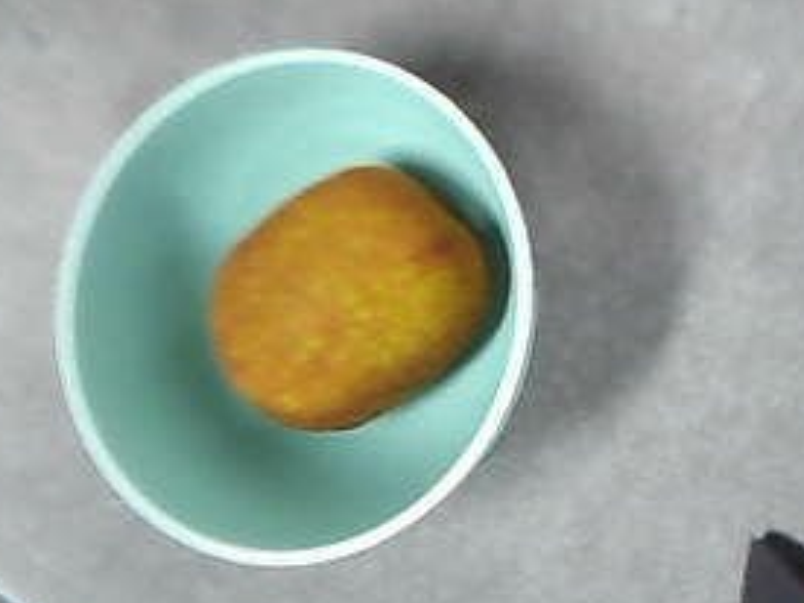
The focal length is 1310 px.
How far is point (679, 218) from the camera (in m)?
0.32
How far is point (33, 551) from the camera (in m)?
0.39
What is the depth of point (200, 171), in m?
0.34
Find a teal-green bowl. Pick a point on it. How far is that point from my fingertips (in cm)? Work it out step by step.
Where the fingertips would meet: at (270, 579), depth ≈ 12.3 cm
Teal-green bowl: at (247, 487), depth ≈ 32.9 cm
Ahead = object depth − fingertip depth = 32.9 − 12.3 = 20.6 cm
Right of the fingertips ≈ -0.4 cm
Down from the fingertips ≈ 2.7 cm
Total distance = √(ahead² + right² + down²) = √(20.6² + (-0.4)² + 2.7²) = 20.8 cm
